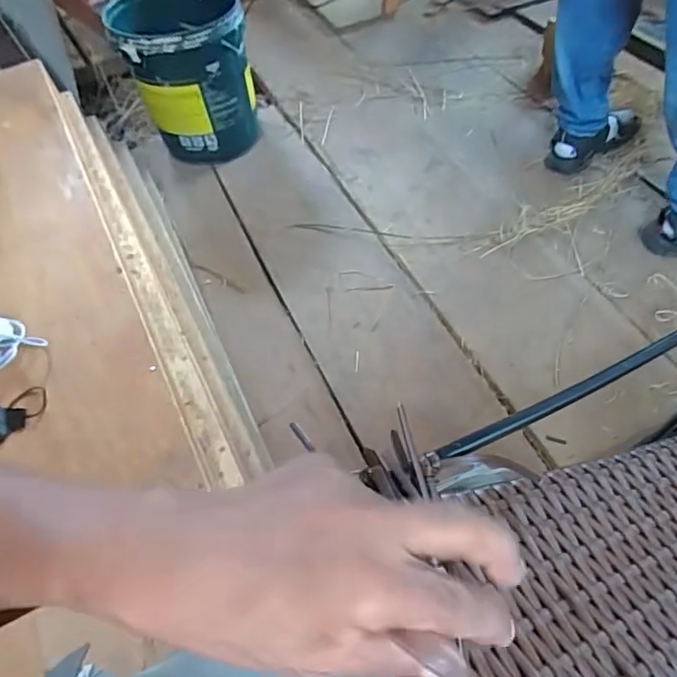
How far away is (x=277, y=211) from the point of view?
4.624 feet

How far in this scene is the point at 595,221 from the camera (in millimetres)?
1222

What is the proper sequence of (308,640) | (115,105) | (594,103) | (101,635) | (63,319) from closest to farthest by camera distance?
(308,640) < (101,635) < (63,319) < (594,103) < (115,105)

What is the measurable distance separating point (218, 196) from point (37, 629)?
115.4 centimetres

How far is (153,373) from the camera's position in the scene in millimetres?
720

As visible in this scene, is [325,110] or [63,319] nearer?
[63,319]

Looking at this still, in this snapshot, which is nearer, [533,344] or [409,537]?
[409,537]

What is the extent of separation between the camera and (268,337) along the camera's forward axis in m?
1.17

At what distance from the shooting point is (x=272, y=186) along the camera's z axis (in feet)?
4.78

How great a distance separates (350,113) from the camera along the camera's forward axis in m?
1.60

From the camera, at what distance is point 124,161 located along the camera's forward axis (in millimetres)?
1385

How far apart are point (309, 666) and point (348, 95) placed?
1765 mm

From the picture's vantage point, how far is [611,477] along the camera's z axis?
0.36m

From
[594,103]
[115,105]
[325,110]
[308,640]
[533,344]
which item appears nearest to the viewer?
[308,640]

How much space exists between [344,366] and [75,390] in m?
0.51

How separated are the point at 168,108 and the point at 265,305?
1.883 ft

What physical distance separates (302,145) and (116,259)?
883 millimetres

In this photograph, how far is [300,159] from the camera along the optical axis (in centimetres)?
154.5

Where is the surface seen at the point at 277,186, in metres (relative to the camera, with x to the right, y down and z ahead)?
(-0.138, -0.362, 1.449)

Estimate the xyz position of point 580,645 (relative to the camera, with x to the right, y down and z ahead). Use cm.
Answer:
(12.9, 16.4, 27.5)

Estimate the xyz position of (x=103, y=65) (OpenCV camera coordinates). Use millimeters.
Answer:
(-717, -841, 1962)

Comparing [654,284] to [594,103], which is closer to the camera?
[654,284]

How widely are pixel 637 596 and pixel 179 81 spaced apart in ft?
4.63
